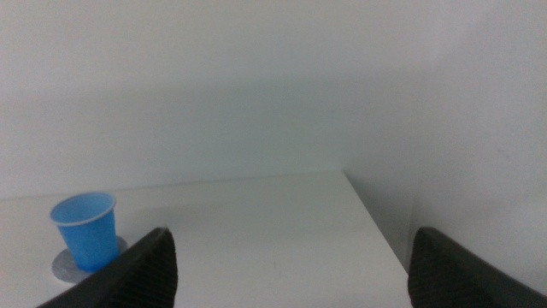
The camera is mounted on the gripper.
the cup seen at (x=85, y=230) left-right offset from the fingertips (millimeters): left 212
end effector approach offset of the cup seen at (x=85, y=230) (millimeters): 268
